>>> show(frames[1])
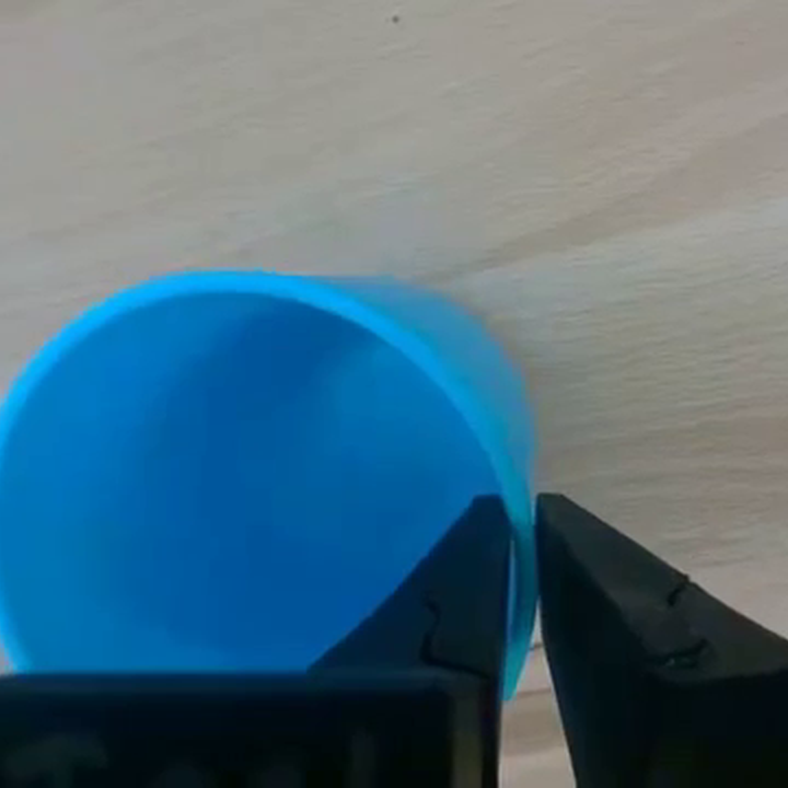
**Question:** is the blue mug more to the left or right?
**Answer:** Left.

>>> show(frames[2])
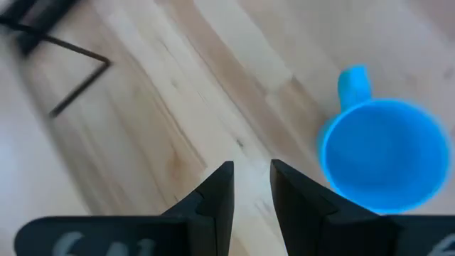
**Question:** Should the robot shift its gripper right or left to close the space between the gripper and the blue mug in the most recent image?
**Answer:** Right.

